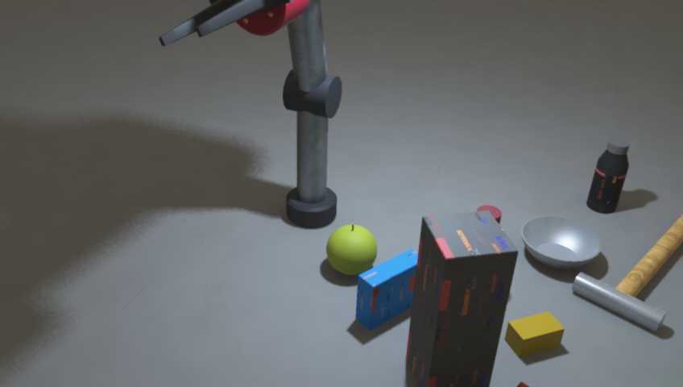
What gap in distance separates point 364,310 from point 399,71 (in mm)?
832

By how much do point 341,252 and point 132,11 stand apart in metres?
1.250

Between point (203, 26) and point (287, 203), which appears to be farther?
point (287, 203)

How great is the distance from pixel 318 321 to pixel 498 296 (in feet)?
0.824

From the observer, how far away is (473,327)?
0.662 m

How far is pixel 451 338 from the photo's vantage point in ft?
2.177

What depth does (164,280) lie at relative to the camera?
86.8 cm

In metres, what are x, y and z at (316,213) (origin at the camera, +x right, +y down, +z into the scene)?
(-0.035, 0.028, 0.960)

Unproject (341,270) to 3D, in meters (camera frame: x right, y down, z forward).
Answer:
(0.001, 0.100, 0.868)

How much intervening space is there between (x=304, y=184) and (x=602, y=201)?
0.460 metres

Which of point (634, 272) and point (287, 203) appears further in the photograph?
point (287, 203)

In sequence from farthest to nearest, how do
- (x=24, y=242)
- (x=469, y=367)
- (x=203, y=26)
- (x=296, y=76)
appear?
(x=24, y=242)
(x=296, y=76)
(x=469, y=367)
(x=203, y=26)

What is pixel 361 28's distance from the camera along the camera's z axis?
175.5 centimetres

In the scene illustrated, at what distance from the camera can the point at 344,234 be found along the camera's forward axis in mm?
863

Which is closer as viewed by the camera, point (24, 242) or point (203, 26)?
point (203, 26)

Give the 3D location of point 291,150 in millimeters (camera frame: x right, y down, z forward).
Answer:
(-89, -76, 1177)

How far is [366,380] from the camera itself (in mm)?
736

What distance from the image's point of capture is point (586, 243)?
93.6 cm

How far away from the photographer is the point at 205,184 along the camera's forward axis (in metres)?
1.072

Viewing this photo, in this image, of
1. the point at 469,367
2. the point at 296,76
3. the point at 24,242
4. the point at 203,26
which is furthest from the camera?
the point at 24,242

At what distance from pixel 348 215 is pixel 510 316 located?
0.293 metres

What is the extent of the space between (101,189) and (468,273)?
0.659 meters

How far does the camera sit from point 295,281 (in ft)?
2.866
